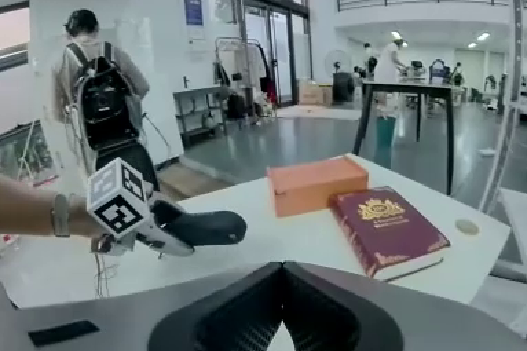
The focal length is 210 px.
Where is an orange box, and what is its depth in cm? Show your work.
Position in the image: (318, 183)
Opposite edges: (271, 193), (368, 177)
Span in pixels = √((368 − 271)² + (193 − 177)²) = 98 px
Actual span ≈ 24.5 cm
Depth = focal length × actual span / span in pixels = 210 × 24.5 / 98 = 52.5 cm
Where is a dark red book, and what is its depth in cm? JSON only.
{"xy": [391, 230], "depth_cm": 35.9}
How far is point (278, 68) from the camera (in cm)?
462.5
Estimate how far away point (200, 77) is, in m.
2.82
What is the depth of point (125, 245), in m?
0.28
